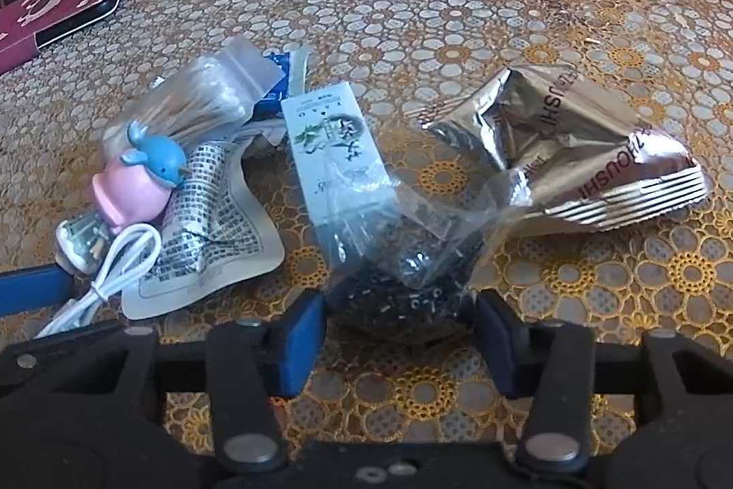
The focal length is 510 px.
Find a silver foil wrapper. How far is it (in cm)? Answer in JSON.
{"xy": [595, 168], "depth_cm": 16.4}
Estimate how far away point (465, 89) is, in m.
0.25
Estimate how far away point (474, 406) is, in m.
0.15
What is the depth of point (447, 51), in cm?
27.9
